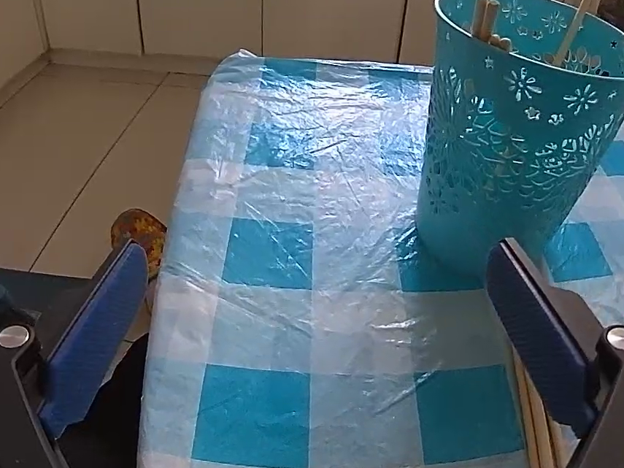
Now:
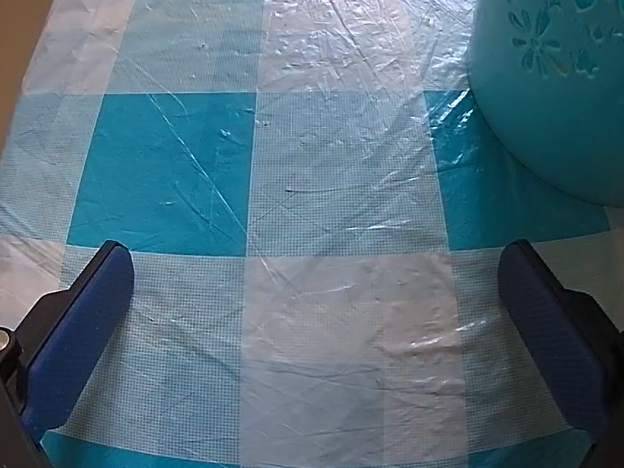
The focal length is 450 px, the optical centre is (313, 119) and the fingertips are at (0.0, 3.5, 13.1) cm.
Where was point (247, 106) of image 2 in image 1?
[309, 230]
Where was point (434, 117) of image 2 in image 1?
[397, 239]
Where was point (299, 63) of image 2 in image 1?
[333, 212]
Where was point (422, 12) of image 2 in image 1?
[394, 190]
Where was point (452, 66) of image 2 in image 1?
[407, 217]
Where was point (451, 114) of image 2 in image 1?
[405, 238]
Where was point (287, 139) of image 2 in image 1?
[328, 245]
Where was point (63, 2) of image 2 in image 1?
[195, 163]
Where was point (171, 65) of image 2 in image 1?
[267, 207]
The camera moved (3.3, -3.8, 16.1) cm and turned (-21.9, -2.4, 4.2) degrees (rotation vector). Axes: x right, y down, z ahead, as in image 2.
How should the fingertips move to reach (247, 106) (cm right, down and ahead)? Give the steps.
In image 1: (309, 230)
Lens distortion: small
Corrected for the turn = (309, 230) rotated by (21.9, 2.4, -4.2) degrees = (330, 55)
Parallax in x = 330 − 247 = 83 px
Pixels from centre = 330 − 313 = 17 px
Depth = (focal length × move right − pixels from centre × move ahead) ÷ parallax = (450 × 3.3 − 17 × 16.1) ÷ 83 = (1485 − 273.7) ÷ 83 = 1211.3 ÷ 83 = 14.6 cm
Right of the camera = (x − centre x) × depth ÷ focal length = (247 − 313) × 14.6 ÷ 450 = -2.1 cm
Down from the camera = (y − centre y) × depth ÷ focal length = (106 − 119) × 14.6 ÷ 450 = -0.4 cm
Offset = (right, down, depth) − fingertips = (-2.1, -0.4, 14.6) − (0.0, 3.5, 13.1) = (-2.1, -3.9, 1.5) cm
Between the fingers? no
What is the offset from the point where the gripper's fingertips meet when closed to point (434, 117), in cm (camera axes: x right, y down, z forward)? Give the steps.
In image 1: (397, 239)
Lens distortion: too large to triangulate
Depth ≈ 14.1 cm
Right of the camera = (x − centre x) × depth ÷ focal length = (434 − 313) × 14.1 ÷ 450 = 3.8 cm
Down from the camera = (y − centre y) × depth ÷ focal length = (117 − 119) × 14.1 ÷ 450 = -0.1 cm
Offset = (right, down, depth) − fingertips = (3.8, -0.1, 14.1) − (0.0, 3.5, 13.1) = (3.8, -3.6, 1.0) cm
Between the fingers? no
